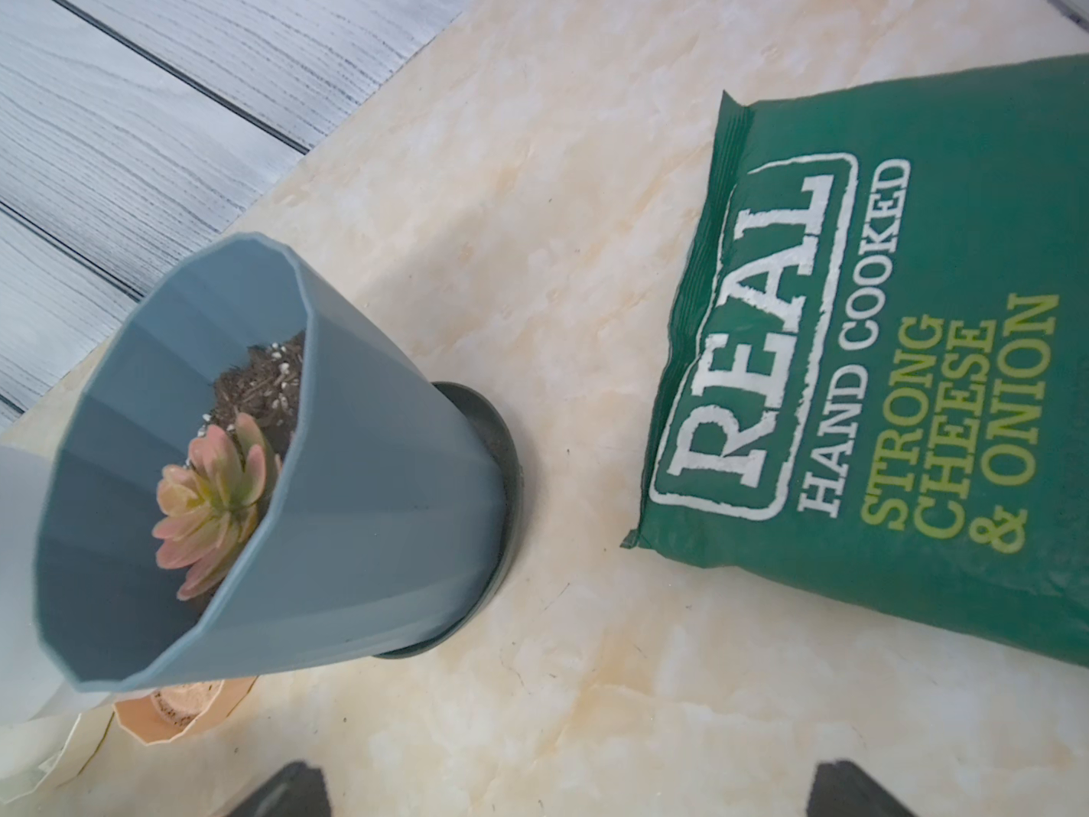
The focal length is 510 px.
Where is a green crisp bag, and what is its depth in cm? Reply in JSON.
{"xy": [981, 411], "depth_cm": 14.4}
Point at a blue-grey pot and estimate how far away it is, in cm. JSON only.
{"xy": [364, 567], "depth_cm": 15.7}
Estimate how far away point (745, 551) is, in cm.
16.9
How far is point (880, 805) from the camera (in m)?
0.078
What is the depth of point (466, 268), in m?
0.300
